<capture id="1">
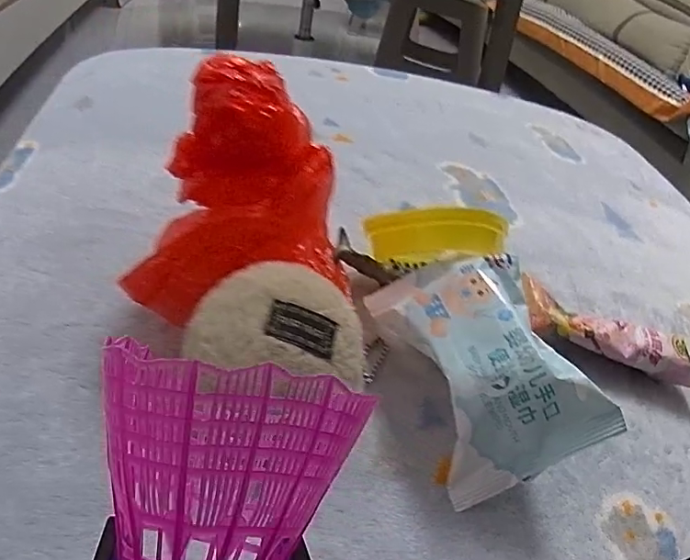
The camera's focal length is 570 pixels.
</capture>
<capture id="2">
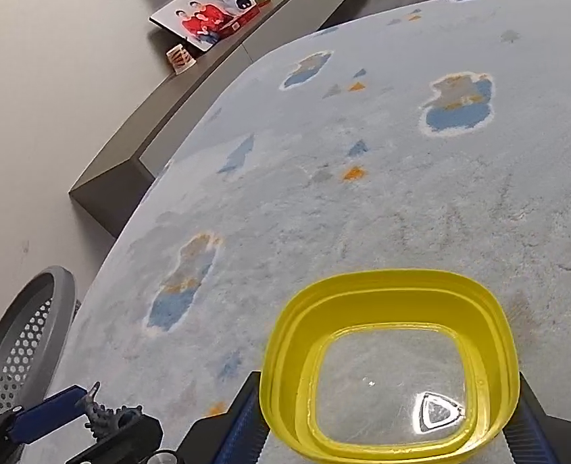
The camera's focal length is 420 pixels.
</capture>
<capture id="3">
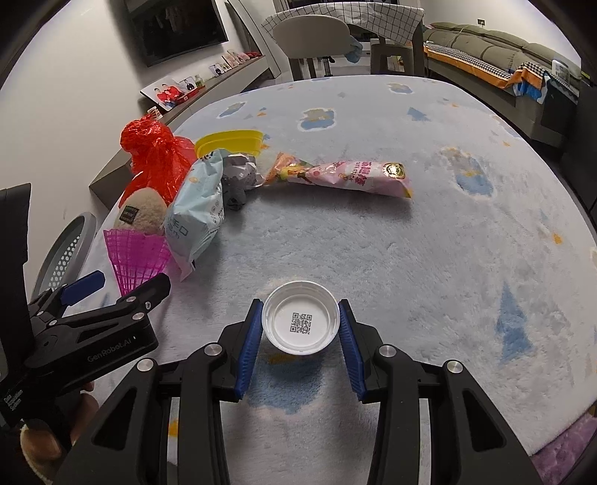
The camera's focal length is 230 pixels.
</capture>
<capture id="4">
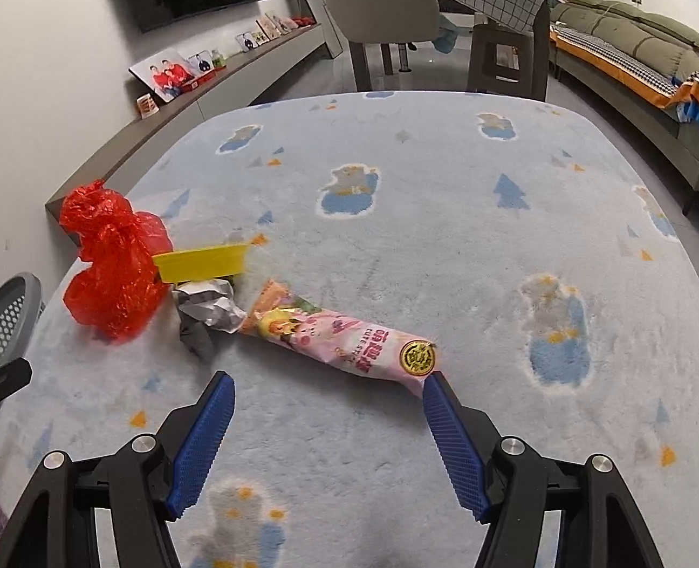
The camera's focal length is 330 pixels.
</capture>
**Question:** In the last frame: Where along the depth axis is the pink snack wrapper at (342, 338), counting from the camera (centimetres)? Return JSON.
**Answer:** {"result_cm": 17.7}

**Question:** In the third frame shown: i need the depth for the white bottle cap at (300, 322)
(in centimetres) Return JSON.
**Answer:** {"result_cm": 12.0}

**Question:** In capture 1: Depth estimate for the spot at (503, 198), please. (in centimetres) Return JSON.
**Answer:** {"result_cm": 43.0}

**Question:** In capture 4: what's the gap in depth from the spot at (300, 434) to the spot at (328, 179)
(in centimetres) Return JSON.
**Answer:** {"result_cm": 15.3}

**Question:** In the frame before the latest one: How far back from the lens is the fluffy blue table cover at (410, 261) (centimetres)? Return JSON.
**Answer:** {"result_cm": 13.9}

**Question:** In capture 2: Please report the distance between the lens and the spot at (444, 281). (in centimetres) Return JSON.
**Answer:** {"result_cm": 12.7}

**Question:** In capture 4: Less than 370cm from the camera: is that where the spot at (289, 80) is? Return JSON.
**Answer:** {"result": true}

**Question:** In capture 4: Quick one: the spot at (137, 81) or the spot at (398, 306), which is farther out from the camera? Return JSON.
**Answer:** {"result": "spot at (137, 81)"}

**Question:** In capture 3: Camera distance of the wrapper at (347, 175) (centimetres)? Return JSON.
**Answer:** {"result_cm": 16.8}

